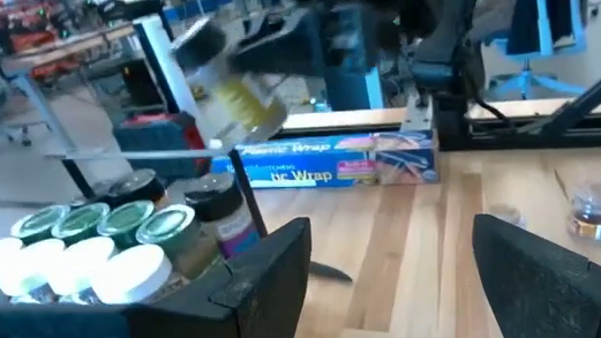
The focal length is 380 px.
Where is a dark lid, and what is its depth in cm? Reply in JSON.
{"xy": [215, 198], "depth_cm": 29.6}
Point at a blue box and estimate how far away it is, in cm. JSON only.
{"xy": [383, 158], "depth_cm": 51.8}
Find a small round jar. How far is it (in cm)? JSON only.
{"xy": [32, 227], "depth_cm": 31.1}
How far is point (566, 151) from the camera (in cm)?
53.0
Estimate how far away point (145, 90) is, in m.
3.242
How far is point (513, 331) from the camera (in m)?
0.084
